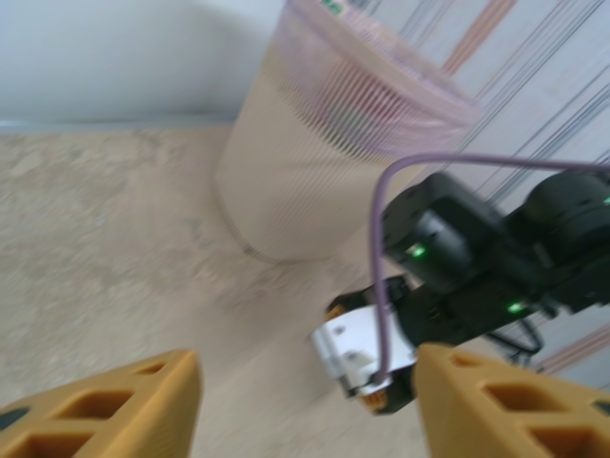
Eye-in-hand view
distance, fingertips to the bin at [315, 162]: 348mm
